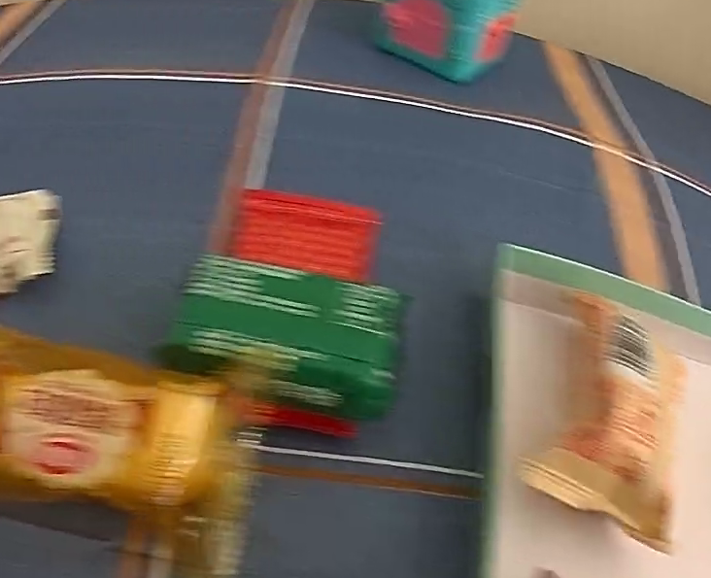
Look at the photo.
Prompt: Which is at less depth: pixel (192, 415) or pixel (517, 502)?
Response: pixel (192, 415)

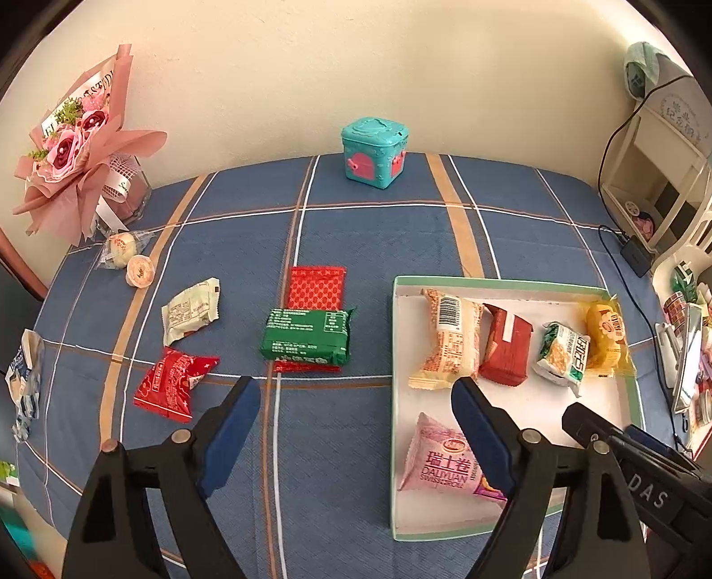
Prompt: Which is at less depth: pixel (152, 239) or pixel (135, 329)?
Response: pixel (135, 329)

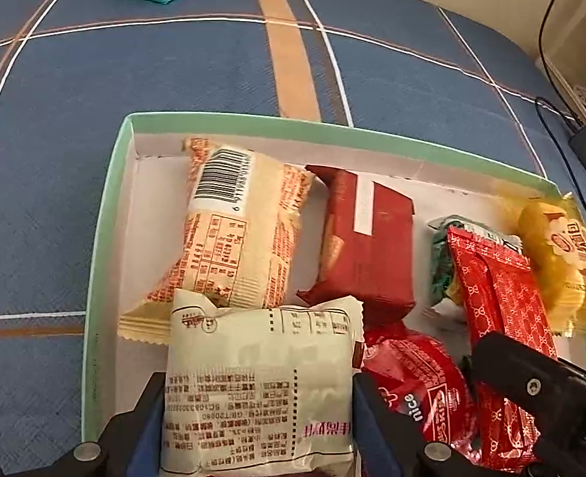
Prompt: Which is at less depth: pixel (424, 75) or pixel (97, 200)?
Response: pixel (97, 200)

